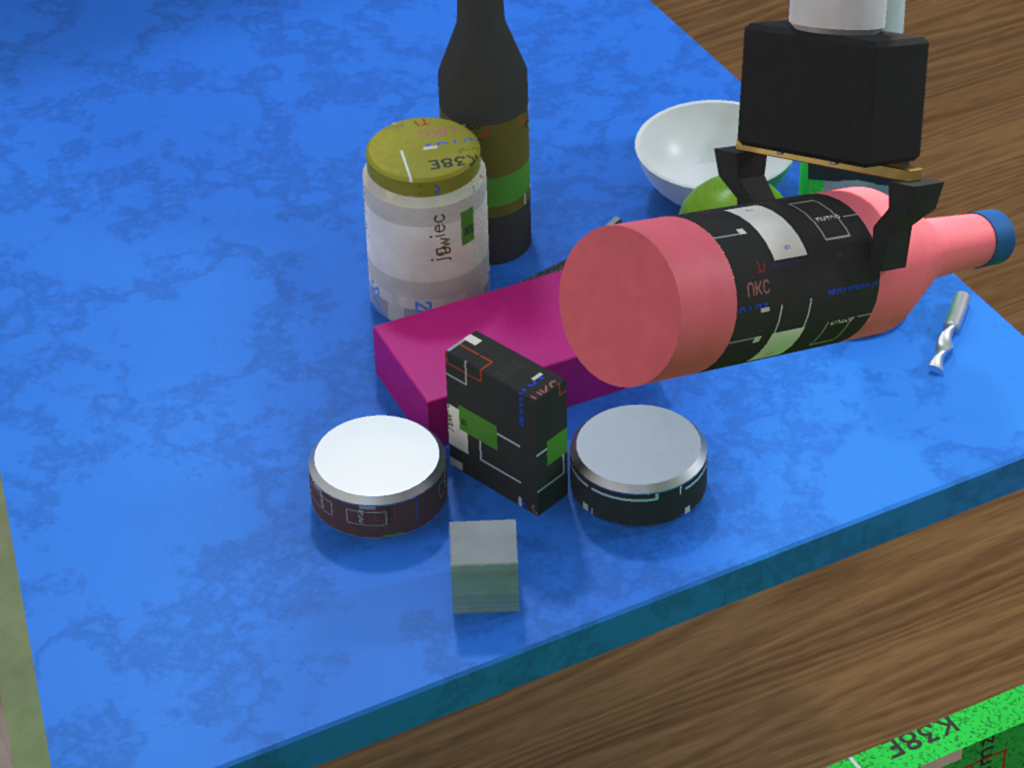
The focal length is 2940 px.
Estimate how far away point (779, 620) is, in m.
2.889
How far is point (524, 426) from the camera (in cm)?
177.9
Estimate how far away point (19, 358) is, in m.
1.953
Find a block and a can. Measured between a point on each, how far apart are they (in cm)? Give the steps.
Block: at (484, 566), depth ≈ 172.6 cm
Can: at (638, 466), depth ≈ 179.8 cm
Gap in the image plane ≈ 10.9 cm
Depth gap = 179.8 - 172.6 = 7.2 cm
Distance = √(gap in the image plane² + depth gap²) = √(10.9² + 7.2²) = 13.1 cm
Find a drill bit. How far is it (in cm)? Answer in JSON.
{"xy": [949, 329], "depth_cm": 193.7}
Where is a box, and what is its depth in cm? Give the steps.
Location: (507, 422)
Edge pixels: (505, 346), (507, 497)
Size in pixels = √((507 - 505)² + (497 - 346)²) = 151 px
Real size ≈ 9.8 cm
Distance = focal length × real size / size in pixels = 2940 × 9.8 / 151 = 190.8 cm
